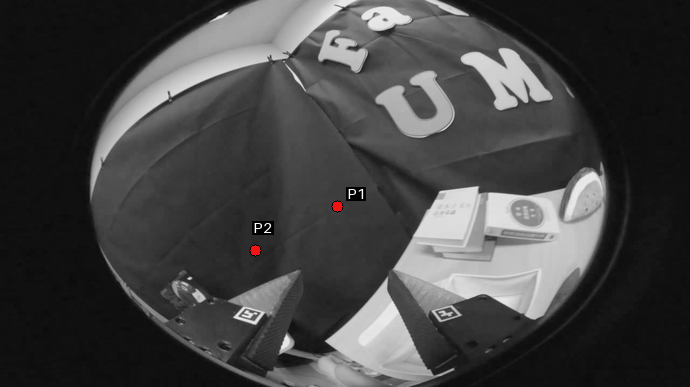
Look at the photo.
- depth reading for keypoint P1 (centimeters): 90.9
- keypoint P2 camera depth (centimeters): 69.6
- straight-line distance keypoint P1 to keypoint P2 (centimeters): 49.3
